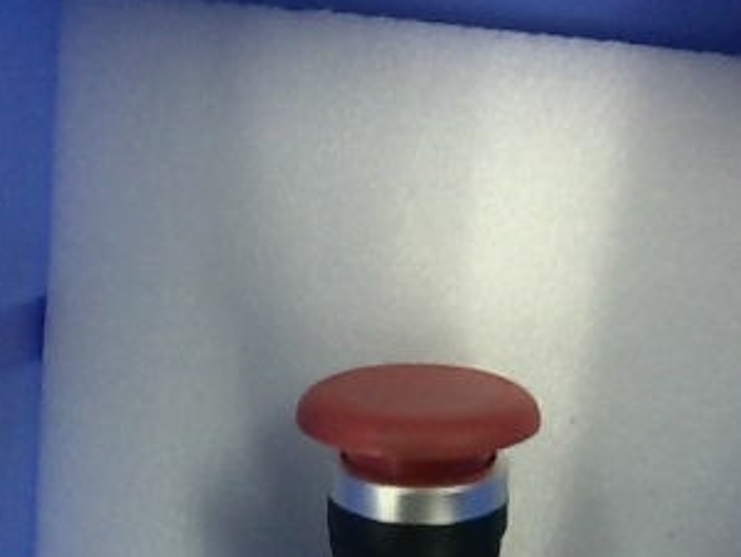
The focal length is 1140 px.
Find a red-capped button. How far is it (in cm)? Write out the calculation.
Pixel: (404, 422)
Edge pixels: (299, 425), (537, 425)
Size in pixels = 537 - 299 = 238 px
Physical size ~ 3.9 cm
Distance from the camera = focal length * physical size / size in pixels = 1140 * 3.9 / 238 = 18.7 cm
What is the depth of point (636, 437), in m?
0.204
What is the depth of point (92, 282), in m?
0.203
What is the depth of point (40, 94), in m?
0.187
